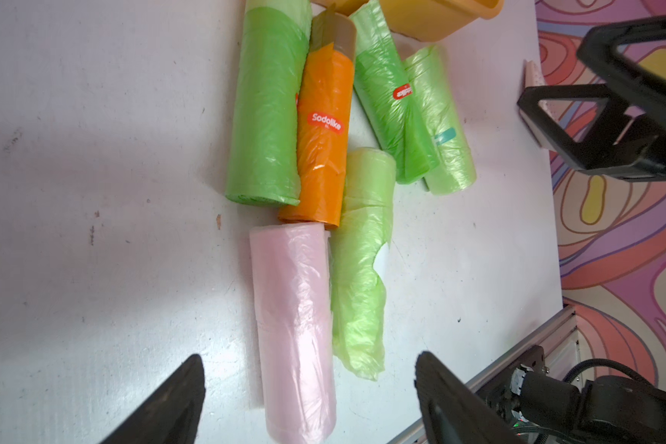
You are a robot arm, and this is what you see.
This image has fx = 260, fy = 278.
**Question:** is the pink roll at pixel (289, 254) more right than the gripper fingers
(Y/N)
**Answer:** N

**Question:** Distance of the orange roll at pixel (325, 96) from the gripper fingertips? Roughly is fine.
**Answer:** 159 mm

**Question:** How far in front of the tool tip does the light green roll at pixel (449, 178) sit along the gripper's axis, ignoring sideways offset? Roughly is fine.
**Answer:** 195 mm

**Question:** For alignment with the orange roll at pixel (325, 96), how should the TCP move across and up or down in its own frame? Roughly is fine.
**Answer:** 13 mm right / 82 mm up

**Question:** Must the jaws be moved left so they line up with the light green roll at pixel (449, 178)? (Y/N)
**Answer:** N

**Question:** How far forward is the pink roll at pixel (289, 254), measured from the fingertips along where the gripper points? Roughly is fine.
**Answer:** 69 mm

